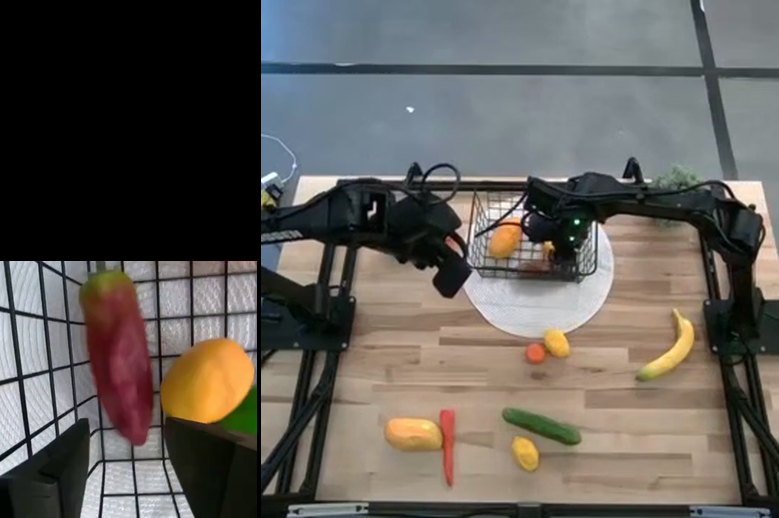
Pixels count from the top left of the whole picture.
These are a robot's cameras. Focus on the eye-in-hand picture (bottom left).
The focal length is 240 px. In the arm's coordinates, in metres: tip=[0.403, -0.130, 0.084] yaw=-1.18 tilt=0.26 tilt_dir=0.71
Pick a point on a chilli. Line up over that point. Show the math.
Chilli: at (120, 364)
Where the gripper would land: (128, 406)
Error right in the image ≈ -0.006 m
Error up in the image ≈ 0.027 m
Image right, in the arm's axes = (cos(yaw), sin(yaw)) = (cos(-1.18), sin(-1.18)) = (0.381, -0.925)
Image up, in the arm's axes = (-sin(yaw), cos(yaw)) = (0.925, 0.381)
Move = error right * image right + error up * image up = -0.006 * (0.381, -0.925) + 0.027 * (0.925, 0.381) = (0.023, 0.016) m
Goal = tip + move = (0.403, -0.130) + (0.023, 0.016) = (0.426, -0.114) m
Length of the move = sqrt(0.023^2 + 0.016^2) = 0.028 m
Lined up to begin with (within 0.02 m)? 0.028 >= 0.02, so no
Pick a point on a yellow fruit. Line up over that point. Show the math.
Yellow fruit: at (206, 379)
Where the gripper would land: (128, 406)
Error right in the image ≈ 0.048 m
Error up in the image ≈ 0.019 m
Image right, in the arm's axes = (cos(yaw), sin(yaw)) = (cos(-1.18), sin(-1.18)) = (0.381, -0.925)
Image up, in the arm's axes = (-sin(yaw), cos(yaw)) = (0.925, 0.381)
Move = error right * image right + error up * image up = 0.048 * (0.381, -0.925) + 0.019 * (0.925, 0.381) = (0.036, -0.037) m
Goal = tip + move = (0.403, -0.130) + (0.036, -0.037) = (0.439, -0.167) m
Length of the move = sqrt(0.036^2 + (-0.037)^2) = 0.052 m
Lined up to begin with (within 0.02 m)? 0.052 >= 0.02, so no
